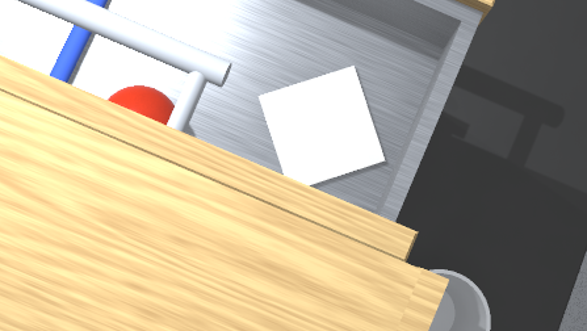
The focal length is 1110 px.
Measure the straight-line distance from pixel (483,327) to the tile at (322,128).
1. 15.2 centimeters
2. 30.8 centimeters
2. 30.8 centimeters
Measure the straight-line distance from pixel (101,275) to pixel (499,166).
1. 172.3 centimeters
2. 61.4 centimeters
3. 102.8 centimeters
2. 61.4 centimeters
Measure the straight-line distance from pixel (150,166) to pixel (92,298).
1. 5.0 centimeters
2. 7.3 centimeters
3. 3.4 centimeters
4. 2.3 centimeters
1. 5.0 centimeters
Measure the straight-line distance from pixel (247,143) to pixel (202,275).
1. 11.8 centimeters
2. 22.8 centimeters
2. 22.8 centimeters
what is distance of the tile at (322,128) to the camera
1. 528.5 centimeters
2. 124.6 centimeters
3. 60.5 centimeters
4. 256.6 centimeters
3. 60.5 centimeters
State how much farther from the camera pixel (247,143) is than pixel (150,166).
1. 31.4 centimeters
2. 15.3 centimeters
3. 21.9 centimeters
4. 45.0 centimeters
3. 21.9 centimeters
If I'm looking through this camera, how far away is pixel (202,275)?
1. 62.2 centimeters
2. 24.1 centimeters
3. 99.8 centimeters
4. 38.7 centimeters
4. 38.7 centimeters
